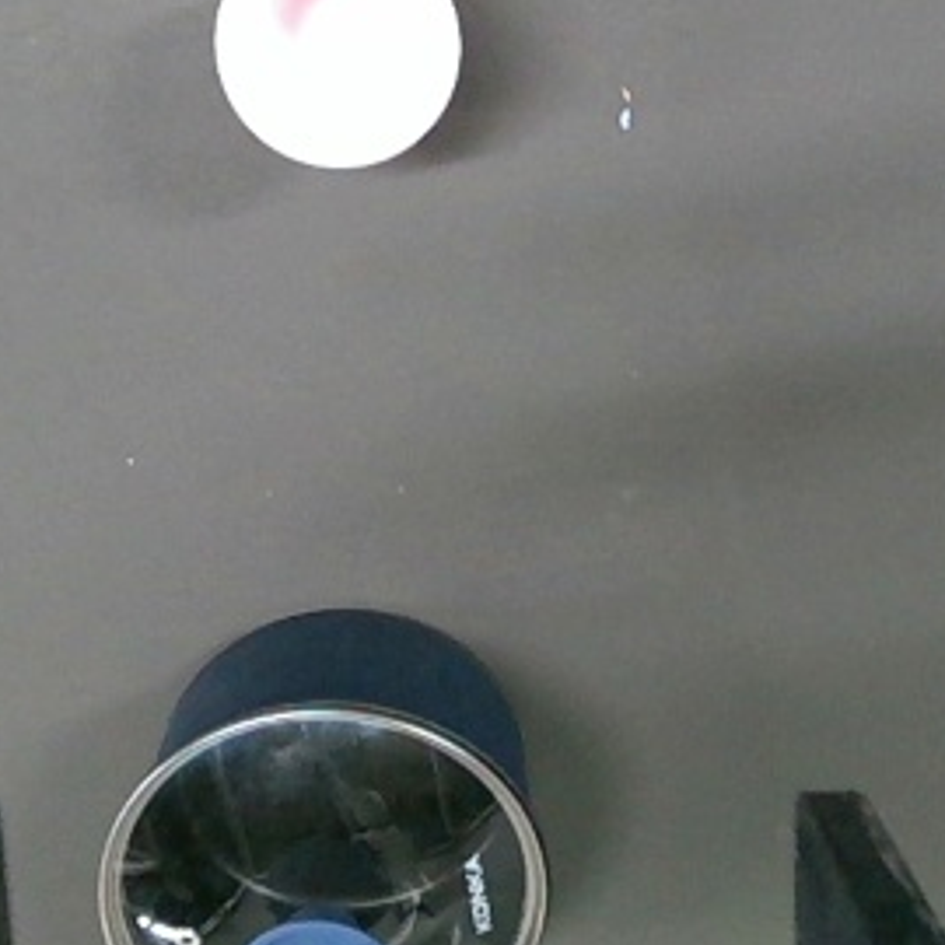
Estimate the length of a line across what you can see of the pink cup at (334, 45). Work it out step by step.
True span ≈ 7.8 cm
Endpoints: (215, 45), (460, 45)
Apparent span = 460 - 215 = 245 px
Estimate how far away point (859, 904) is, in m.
0.124
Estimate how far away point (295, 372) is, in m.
0.539
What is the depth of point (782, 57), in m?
0.507
